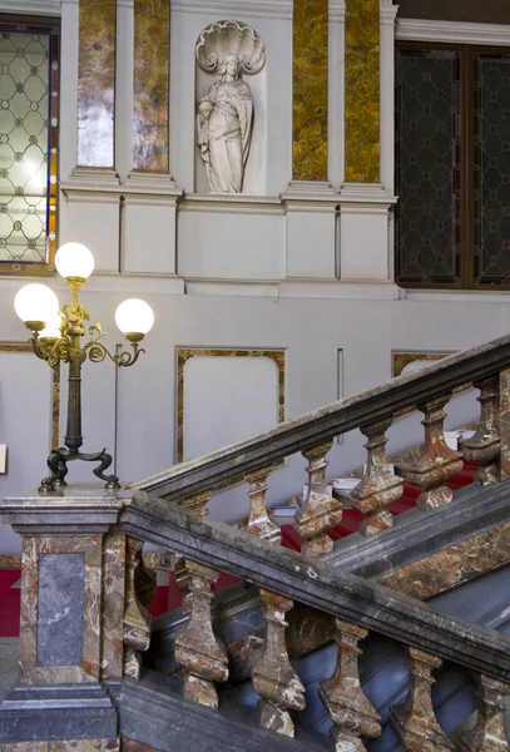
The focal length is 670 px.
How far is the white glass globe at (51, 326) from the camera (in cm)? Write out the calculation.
Edges: (56, 314), (56, 338)
Physical size ≈ 14.1 cm
Apparent size = 338 − 314 = 24 px
Depth = focal length × physical size / apparent size = 670 × 14.1 / 24 = 393.6 cm
